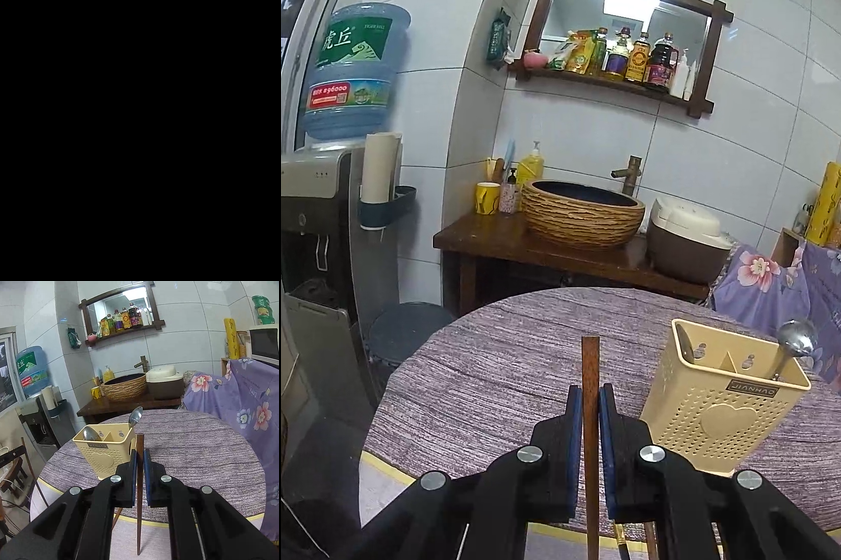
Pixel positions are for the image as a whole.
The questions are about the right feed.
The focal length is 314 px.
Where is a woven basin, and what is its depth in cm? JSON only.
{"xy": [583, 220], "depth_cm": 77.8}
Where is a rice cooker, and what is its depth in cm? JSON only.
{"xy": [685, 245], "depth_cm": 74.9}
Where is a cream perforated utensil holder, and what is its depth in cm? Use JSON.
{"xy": [718, 411], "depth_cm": 25.1}
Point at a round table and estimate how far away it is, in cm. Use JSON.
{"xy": [499, 370], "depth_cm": 39.3}
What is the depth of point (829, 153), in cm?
97.6
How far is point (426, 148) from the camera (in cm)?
69.2
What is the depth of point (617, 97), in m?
0.953
